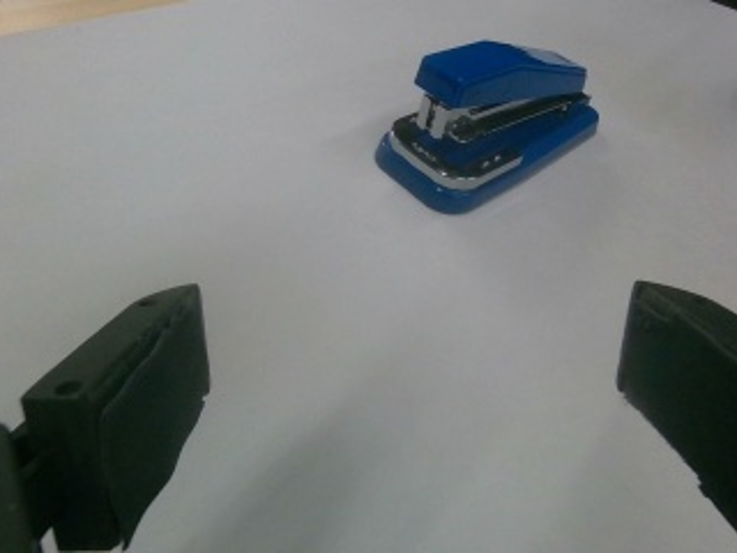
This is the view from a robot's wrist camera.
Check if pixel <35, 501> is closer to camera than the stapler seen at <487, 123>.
yes
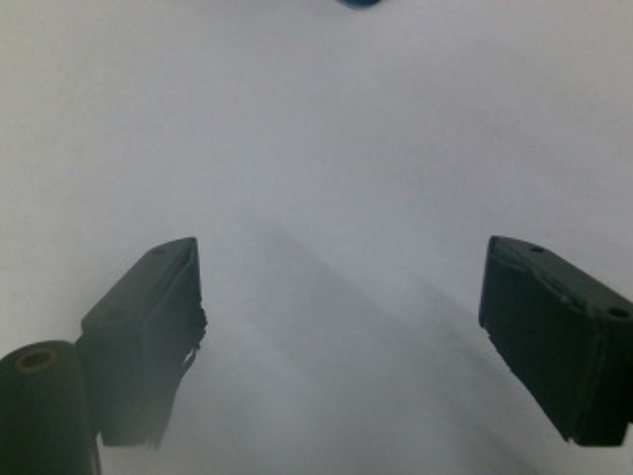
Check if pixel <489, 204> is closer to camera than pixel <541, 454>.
no
